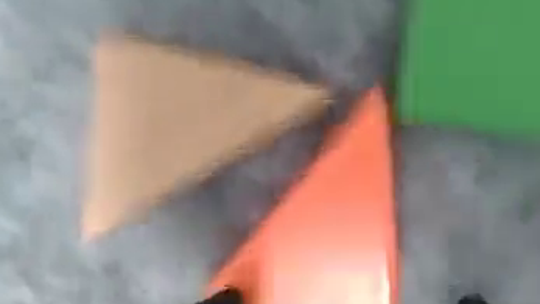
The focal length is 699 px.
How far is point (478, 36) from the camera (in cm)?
10.4
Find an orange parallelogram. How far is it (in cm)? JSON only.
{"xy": [313, 269], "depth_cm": 11.0}
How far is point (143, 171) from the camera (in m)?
0.119
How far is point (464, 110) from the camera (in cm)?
10.7
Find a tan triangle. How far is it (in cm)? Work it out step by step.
Location: (175, 123)
Opposite edges: (136, 38), (213, 172)
Size in pixels = √((213 - 136)² + (172 - 38)²) = 155 px
Real size ≈ 2.5 cm
Depth = focal length × real size / size in pixels = 699 × 2.5 / 155 = 11.3 cm
